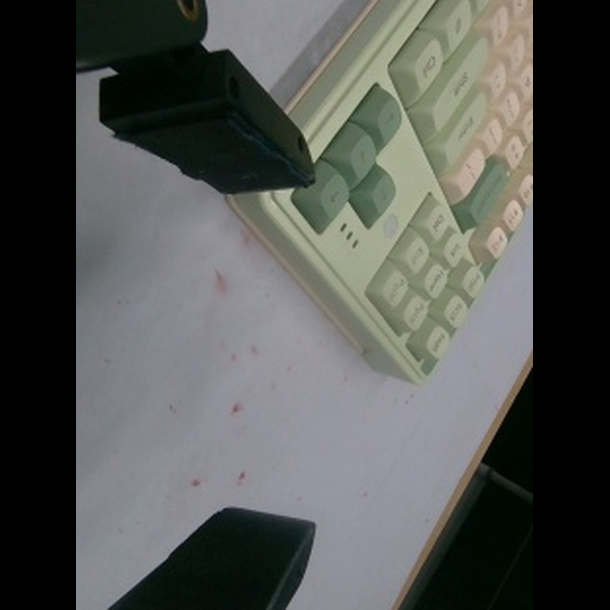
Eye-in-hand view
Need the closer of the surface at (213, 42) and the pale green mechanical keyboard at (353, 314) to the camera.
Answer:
The surface at (213, 42).
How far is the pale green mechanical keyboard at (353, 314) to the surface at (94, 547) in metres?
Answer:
0.139 m.
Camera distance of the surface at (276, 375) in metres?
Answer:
0.200 m.
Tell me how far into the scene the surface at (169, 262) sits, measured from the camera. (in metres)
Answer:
0.147 m.
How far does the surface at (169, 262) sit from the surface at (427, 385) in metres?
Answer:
0.226 m.
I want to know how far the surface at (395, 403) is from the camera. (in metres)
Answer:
0.283 m.
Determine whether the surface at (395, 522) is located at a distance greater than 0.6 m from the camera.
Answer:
No.
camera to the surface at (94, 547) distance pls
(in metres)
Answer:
0.161 m.
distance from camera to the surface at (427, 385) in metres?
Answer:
0.311 m.
